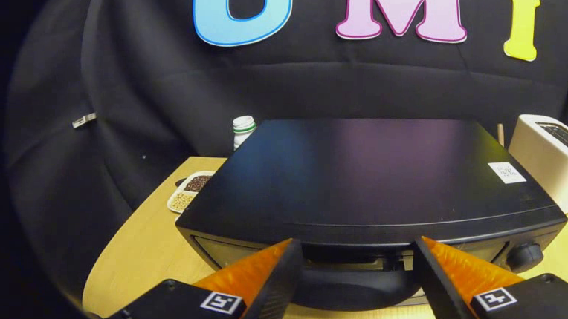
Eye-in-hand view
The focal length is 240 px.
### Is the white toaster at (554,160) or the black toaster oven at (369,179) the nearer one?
The black toaster oven

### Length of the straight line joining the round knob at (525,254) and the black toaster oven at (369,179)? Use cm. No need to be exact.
15cm

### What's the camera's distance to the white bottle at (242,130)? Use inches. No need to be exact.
21in

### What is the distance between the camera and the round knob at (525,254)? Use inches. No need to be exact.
4in

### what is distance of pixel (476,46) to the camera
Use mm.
447mm

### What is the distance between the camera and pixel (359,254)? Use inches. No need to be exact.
5in

